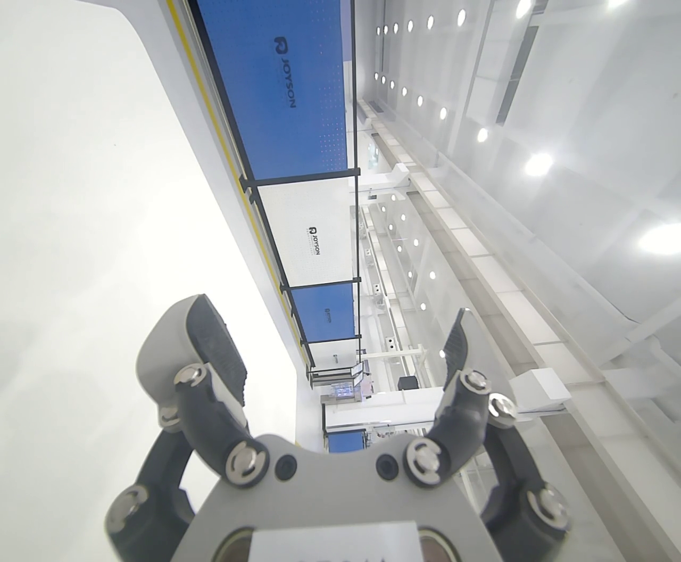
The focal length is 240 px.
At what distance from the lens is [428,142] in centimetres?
505.6

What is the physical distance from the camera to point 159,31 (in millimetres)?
1183

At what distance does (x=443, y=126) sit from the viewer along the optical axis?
175.84 inches

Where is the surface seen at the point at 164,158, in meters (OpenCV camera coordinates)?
(-0.199, -0.149, 0.280)

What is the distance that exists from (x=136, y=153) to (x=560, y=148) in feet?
13.005

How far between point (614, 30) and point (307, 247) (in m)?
3.338

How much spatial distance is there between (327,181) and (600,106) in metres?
2.900

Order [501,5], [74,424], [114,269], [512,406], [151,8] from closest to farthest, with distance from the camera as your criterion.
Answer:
[512,406] → [74,424] → [114,269] → [151,8] → [501,5]

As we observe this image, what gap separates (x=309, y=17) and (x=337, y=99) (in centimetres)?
31.7

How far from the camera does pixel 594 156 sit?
94.94 inches

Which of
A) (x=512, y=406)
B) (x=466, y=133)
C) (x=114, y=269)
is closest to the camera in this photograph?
(x=512, y=406)

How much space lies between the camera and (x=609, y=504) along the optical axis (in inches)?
94.75

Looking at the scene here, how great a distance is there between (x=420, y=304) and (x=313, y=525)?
18.410 ft

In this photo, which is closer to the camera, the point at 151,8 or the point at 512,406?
the point at 512,406

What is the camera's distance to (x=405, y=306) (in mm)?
5332

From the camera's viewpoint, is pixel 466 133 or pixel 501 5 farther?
pixel 466 133

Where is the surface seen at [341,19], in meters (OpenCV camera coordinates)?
(0.040, -1.189, 1.064)

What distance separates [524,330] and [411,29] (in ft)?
20.284

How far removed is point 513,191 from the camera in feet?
11.150

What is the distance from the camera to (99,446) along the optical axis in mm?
186

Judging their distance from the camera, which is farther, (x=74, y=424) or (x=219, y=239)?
(x=219, y=239)

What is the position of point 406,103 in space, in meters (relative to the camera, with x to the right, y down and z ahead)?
(1.723, -4.211, 5.507)

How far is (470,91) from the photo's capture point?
372.9cm
